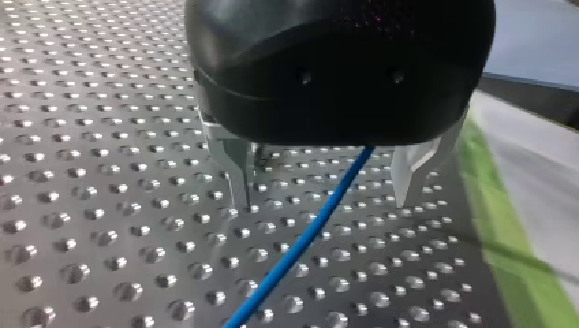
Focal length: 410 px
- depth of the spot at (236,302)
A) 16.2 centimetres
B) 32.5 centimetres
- A
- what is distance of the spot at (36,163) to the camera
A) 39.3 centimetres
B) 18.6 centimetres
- B
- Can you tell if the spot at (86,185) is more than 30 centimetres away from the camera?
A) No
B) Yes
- A
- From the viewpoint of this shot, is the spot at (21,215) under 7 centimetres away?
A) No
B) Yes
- A
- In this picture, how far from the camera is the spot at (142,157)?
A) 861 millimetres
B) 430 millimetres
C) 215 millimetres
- C
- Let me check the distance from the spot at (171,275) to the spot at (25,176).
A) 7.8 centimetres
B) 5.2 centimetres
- A
